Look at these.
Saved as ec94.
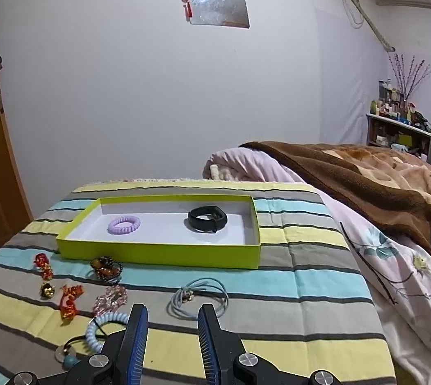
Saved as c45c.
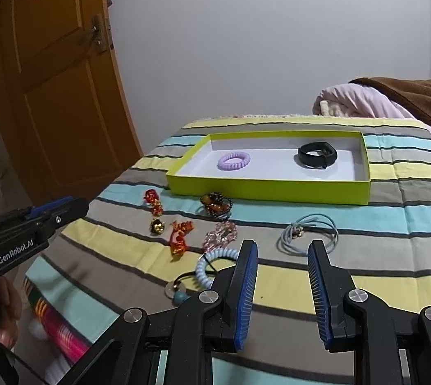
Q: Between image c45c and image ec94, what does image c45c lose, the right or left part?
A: right
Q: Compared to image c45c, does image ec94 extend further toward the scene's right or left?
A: right
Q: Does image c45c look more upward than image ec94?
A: no
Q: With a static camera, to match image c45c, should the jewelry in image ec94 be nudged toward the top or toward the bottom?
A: toward the top
